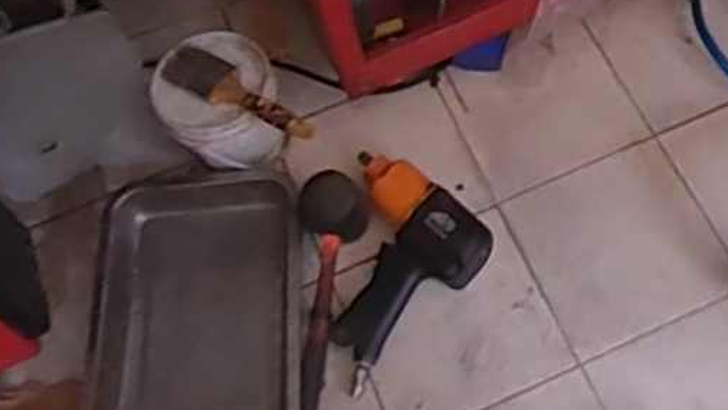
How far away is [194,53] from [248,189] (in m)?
0.166

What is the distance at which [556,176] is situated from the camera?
43.69 inches

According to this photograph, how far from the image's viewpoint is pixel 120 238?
3.628 feet

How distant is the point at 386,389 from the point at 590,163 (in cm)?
35.0

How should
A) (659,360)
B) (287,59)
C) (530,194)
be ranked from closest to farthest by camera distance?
1. (659,360)
2. (530,194)
3. (287,59)

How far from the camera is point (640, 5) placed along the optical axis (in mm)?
1166

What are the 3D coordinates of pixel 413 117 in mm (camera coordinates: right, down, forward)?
(61, -106, 1165)

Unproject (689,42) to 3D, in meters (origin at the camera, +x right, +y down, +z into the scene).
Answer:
(0.398, -0.198, 1.139)

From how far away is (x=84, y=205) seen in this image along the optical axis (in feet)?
3.843

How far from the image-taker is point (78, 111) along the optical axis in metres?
0.907

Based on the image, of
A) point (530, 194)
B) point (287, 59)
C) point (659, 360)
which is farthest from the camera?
point (287, 59)

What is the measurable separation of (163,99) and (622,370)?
1.868ft

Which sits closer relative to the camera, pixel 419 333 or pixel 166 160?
pixel 419 333

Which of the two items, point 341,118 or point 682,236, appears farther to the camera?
point 341,118

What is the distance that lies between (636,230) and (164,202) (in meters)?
0.537

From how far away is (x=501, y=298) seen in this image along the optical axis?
3.430 ft

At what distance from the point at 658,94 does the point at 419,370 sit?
1.421 ft

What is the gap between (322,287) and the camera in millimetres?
1033

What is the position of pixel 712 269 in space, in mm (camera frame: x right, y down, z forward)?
(381, 72, 1031)

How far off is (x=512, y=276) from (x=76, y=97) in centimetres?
48.2

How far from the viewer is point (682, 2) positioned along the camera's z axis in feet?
3.799

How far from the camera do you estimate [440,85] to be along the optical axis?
117.1 cm
